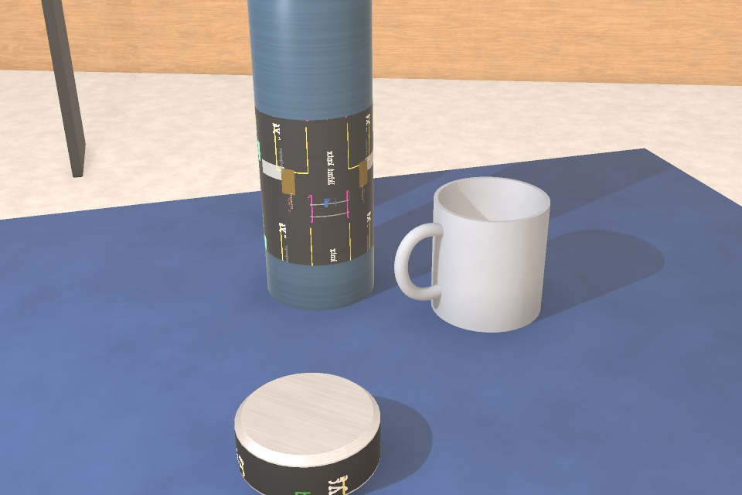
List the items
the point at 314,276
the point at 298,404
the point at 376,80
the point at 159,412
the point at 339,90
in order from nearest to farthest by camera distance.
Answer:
1. the point at 298,404
2. the point at 159,412
3. the point at 339,90
4. the point at 314,276
5. the point at 376,80

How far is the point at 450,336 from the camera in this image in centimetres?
62.5

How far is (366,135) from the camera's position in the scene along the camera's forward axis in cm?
62.0

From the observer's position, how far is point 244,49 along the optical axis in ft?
12.102

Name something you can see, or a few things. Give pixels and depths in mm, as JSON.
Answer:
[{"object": "can", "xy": [308, 436], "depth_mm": 469}]

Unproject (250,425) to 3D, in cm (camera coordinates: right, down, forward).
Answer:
(-6.9, 10.1, 47.8)

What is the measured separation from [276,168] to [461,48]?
10.181 ft

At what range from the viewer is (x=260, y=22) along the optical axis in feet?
1.879

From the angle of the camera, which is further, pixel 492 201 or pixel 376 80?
pixel 376 80

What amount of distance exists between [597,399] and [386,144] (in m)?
2.404

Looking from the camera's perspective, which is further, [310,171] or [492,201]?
[492,201]

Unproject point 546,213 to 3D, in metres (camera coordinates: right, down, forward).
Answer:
(0.127, -0.024, 0.609)

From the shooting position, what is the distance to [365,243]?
655mm

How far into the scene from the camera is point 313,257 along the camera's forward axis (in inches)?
25.11

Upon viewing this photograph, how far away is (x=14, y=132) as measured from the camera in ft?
10.035

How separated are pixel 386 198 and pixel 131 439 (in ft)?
1.345

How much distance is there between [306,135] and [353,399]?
7.77 inches

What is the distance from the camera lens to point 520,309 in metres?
0.626
